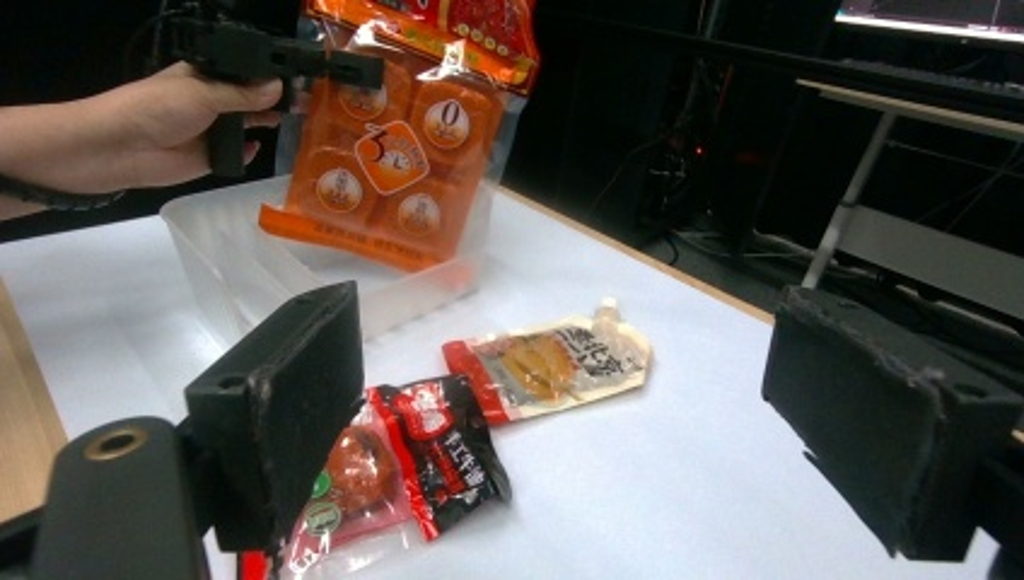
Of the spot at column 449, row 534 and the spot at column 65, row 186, the spot at column 65, row 186 is higher.
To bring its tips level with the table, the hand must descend 20.6 centimeters.
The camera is 27.0 centimeters above the table.
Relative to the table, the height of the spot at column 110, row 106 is 16.4 centimeters.
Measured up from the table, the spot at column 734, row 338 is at 0.0 centimeters.
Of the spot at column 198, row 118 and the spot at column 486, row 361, the spot at column 198, row 118 is higher.
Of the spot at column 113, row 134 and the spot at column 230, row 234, the spot at column 230, row 234 is lower.
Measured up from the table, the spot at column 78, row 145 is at 14.1 centimeters.
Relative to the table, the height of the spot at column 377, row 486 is 1.7 centimeters.
